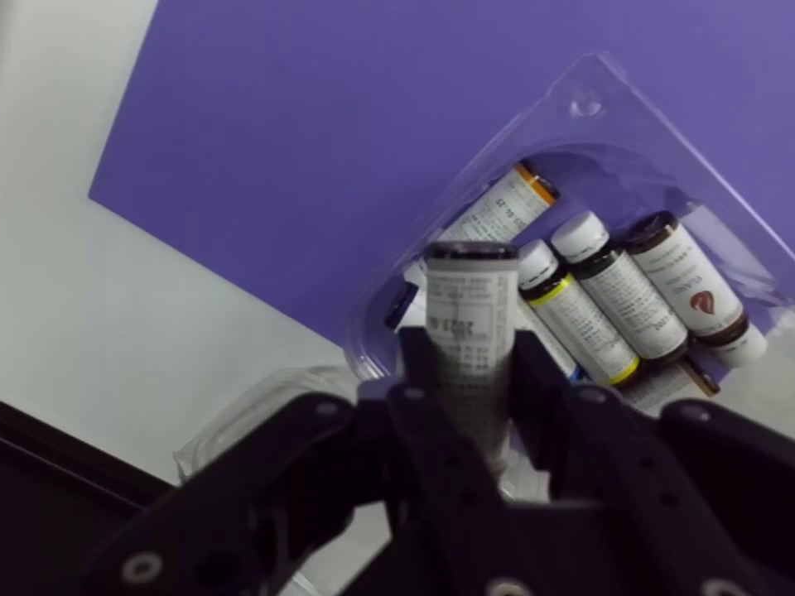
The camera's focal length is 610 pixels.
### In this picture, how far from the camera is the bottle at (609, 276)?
around 26.8 cm

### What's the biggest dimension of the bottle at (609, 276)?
around 8.1 cm

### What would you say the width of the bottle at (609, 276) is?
around 2.3 cm

